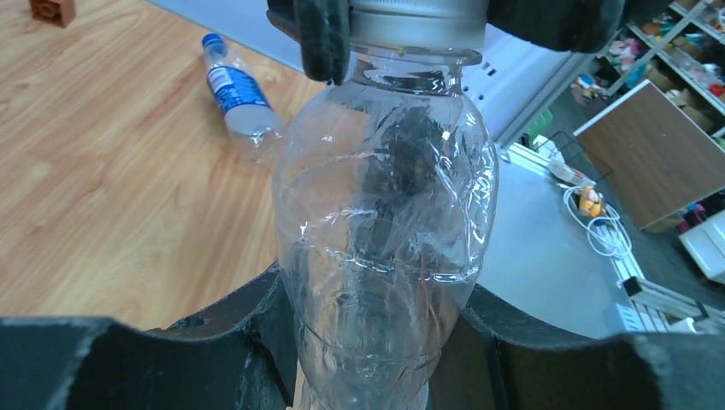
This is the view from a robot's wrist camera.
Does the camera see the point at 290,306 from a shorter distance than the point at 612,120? Yes
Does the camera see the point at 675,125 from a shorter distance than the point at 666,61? Yes
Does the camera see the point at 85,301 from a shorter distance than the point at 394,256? No
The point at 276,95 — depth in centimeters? 55.2 cm
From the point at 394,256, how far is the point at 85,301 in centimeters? 30.9 cm
